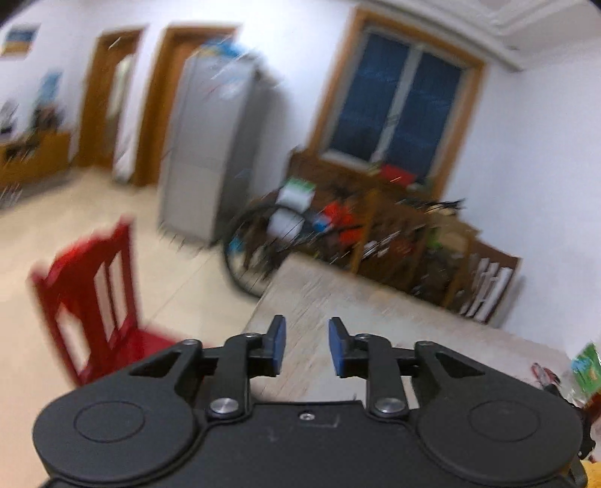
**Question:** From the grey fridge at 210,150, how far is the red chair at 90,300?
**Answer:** approx. 4.9 ft

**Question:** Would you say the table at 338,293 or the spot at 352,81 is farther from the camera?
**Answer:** the spot at 352,81

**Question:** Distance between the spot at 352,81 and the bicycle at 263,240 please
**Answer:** approx. 5.1 ft

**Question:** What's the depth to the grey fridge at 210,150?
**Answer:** approx. 5.8 ft

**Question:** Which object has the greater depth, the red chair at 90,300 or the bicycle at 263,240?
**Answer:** the bicycle

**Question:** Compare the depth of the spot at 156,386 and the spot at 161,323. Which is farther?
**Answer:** the spot at 161,323

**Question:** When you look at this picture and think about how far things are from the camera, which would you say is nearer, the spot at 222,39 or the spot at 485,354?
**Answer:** the spot at 485,354

